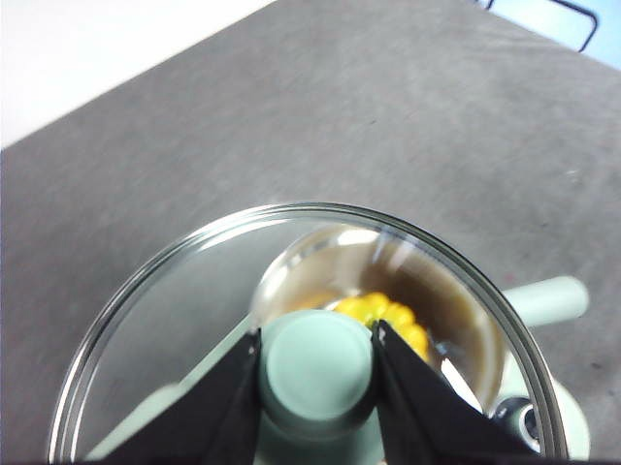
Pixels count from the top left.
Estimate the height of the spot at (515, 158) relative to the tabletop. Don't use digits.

Zero centimetres

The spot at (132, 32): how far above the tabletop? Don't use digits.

Six centimetres

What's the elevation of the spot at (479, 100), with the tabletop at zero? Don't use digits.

Zero centimetres

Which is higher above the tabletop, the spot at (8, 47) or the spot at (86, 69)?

The spot at (8, 47)

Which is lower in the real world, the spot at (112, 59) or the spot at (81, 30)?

The spot at (112, 59)

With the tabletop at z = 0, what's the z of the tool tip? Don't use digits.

Twenty-seven centimetres

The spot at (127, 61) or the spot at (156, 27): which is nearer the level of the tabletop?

The spot at (127, 61)

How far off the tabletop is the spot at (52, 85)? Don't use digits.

Four centimetres

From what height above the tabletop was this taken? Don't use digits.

Thirty-nine centimetres

